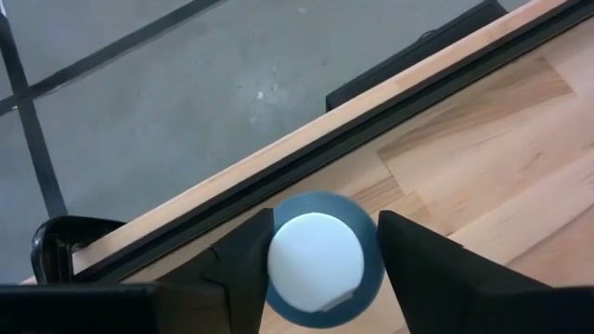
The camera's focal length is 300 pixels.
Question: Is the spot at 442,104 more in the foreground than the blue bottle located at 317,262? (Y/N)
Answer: N

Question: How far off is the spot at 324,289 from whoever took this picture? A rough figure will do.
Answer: 8 centimeters

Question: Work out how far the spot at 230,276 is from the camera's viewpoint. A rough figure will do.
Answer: 6 centimeters

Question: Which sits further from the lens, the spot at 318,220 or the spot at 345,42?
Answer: the spot at 345,42

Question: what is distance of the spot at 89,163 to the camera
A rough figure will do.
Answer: 121 centimeters

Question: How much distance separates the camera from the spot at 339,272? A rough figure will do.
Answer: 8 centimeters

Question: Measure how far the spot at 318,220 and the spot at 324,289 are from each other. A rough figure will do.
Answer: 2 centimeters

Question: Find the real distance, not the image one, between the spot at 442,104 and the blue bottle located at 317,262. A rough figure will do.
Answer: 23 centimeters

